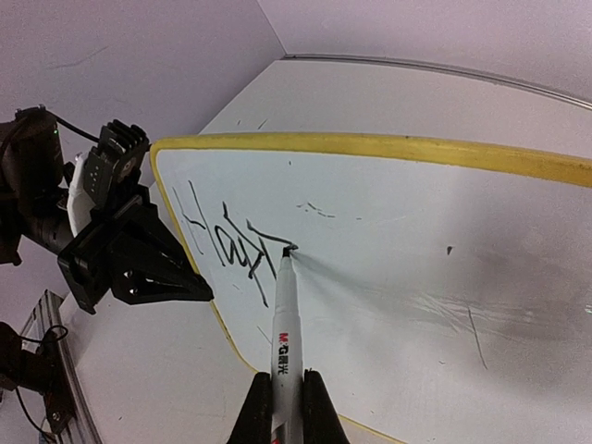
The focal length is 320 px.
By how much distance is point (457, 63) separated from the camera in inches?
16.51

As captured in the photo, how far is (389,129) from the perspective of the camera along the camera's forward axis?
1.260 feet

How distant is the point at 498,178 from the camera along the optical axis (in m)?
0.070

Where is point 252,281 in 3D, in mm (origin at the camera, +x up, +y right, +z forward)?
(-33, -21, 176)

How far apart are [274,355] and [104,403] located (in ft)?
1.305

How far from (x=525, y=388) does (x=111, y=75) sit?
64.9cm

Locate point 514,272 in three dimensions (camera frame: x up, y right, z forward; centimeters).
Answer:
(-1.5, 6.9, 7.9)

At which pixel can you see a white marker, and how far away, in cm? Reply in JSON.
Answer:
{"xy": [285, 324], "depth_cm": 11.0}

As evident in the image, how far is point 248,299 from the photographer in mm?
190

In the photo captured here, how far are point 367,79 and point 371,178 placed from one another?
0.446 m

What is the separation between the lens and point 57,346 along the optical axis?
0.423 metres

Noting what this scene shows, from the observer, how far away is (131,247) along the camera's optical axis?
20.5 cm

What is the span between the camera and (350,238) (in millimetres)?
114

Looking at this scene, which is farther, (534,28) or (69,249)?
(534,28)

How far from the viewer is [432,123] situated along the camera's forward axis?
0.360 meters

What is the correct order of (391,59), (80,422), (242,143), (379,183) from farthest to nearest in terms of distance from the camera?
1. (391,59)
2. (80,422)
3. (242,143)
4. (379,183)

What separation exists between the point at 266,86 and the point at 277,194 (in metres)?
0.540
